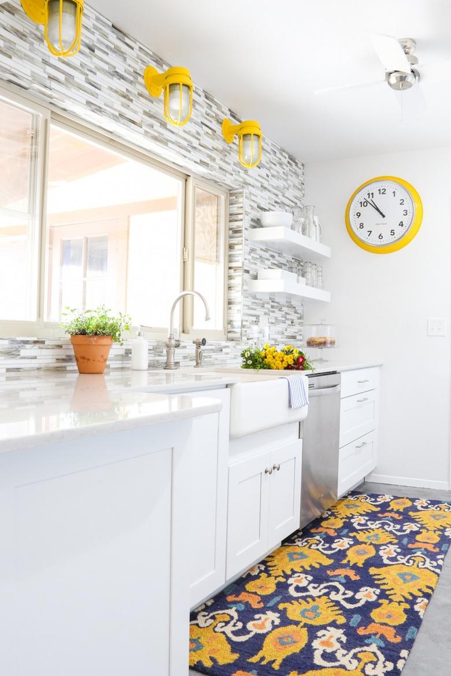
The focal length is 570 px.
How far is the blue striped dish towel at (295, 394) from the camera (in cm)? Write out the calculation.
Endpoints: (295, 374), (300, 409)
Real size ≈ 16.3 cm
Size in the image = √((300 - 295)² + (409 - 374)²) = 35 px
Distance from the camera = focal length · real size / size in the image = 570 · 16.3 / 35 = 265.5 cm
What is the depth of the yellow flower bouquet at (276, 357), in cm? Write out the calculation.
Endpoints: (240, 356), (306, 358)
Real size ≈ 35.0 cm
Size in the image = √((306 - 240)² + (358 - 356)²) = 66 px
Distance from the camera = focal length · real size / size in the image = 570 · 35.0 / 66 = 302.3 cm
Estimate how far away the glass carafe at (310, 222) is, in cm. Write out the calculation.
Endpoints: (308, 205), (311, 239)
Real size ≈ 24.6 cm
Size in the image = √((311 - 308)² + (239 - 205)²) = 34 px
Distance from the camera = focal length · real size / size in the image = 570 · 24.6 / 34 = 412.4 cm
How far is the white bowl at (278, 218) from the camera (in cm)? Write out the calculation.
Endpoints: (259, 218), (292, 220)
Real size ≈ 21.6 cm
Size in the image = √((292 - 259)² + (220 - 218)²) = 33 px
Distance from the camera = focal length · real size / size in the image = 570 · 21.6 / 33 = 373.1 cm
